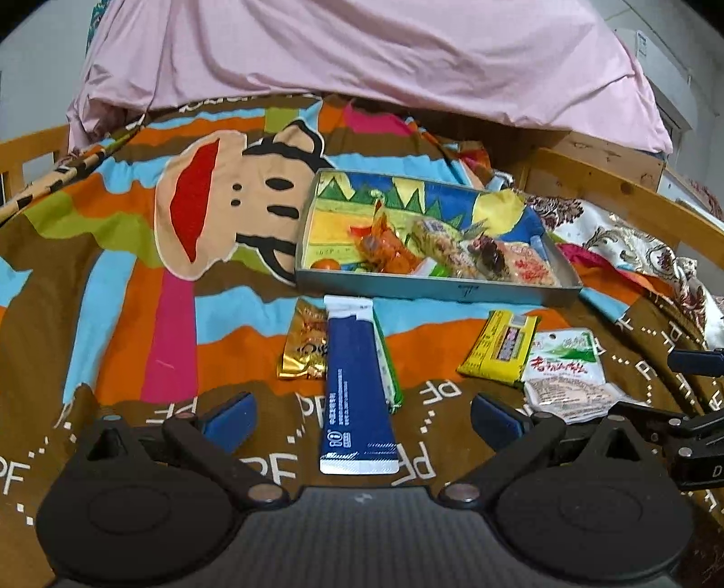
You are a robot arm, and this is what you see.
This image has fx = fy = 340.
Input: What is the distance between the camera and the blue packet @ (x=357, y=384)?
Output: Maybe 223 mm.
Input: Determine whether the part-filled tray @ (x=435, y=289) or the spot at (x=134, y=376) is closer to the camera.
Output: Going with the spot at (x=134, y=376).
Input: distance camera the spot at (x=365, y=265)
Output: Approximately 391 mm.
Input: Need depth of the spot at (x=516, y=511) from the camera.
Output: It's 50 mm away.
